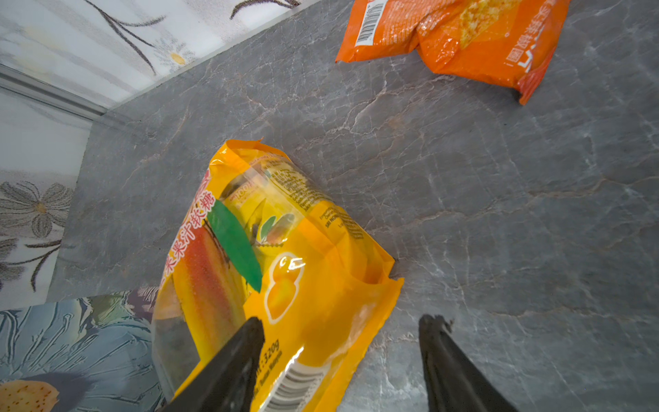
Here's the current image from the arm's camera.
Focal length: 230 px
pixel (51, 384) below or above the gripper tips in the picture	Below.
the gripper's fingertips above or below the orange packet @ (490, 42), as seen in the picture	Below.
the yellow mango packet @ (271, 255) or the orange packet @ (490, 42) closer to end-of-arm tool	The yellow mango packet.
